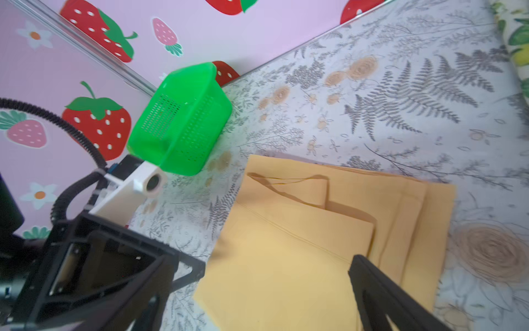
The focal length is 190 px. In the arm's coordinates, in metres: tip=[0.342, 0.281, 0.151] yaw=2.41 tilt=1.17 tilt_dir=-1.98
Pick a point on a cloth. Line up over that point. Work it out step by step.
Cloth: at (274, 283)
Spot straight below the gripper: (342, 284)
Offset right in the picture ≈ -0.077 m
Offset up in the picture ≈ 0.002 m
Picture right, in the arm's axes = (cos(yaw), sin(yaw)) = (cos(2.41), sin(2.41)) = (-0.744, 0.668)
Picture up, in the arm's axes = (-sin(yaw), cos(yaw)) = (-0.668, -0.744)
Move = offset right × picture right + offset up × picture up = -0.077 × (-0.744, 0.668) + 0.002 × (-0.668, -0.744) = (0.056, -0.053) m
Target = tip + move = (0.342, 0.281) + (0.056, -0.053) = (0.398, 0.228) m
Length of the move = √(0.056² + (-0.053)²) = 0.077 m
Lined up before the move (within 0.02 m)? 0.077 ≥ 0.02, so no
